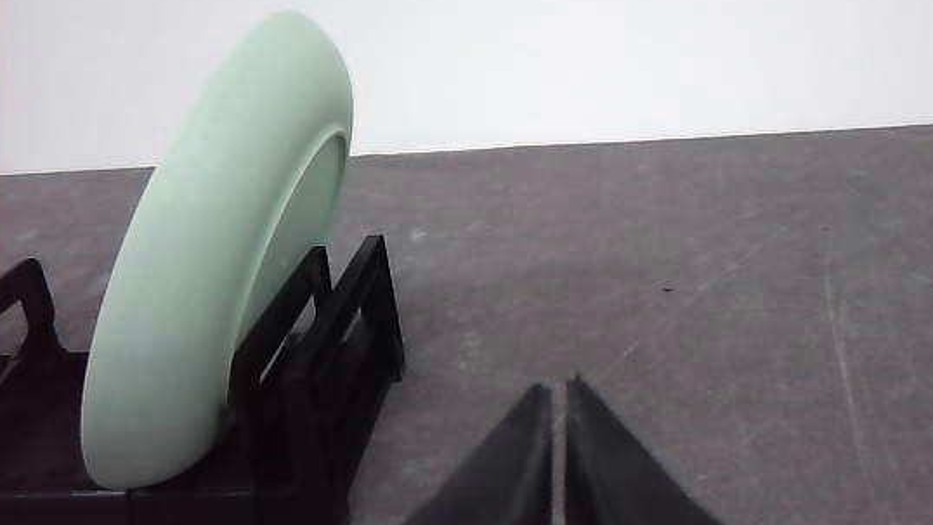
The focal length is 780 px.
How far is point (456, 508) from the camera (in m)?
0.085
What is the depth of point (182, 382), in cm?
25.2
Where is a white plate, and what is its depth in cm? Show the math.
Pixel: (238, 201)
Opposite edges: (90, 476), (329, 42)
Size in pixels = √((329 − 90)² + (476 − 42)²) = 495 px
True size ≈ 17.4 cm
Distance = focal length × true size ÷ size in pixels = 780 × 17.4 ÷ 495 = 27.4 cm
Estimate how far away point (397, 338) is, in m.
0.404
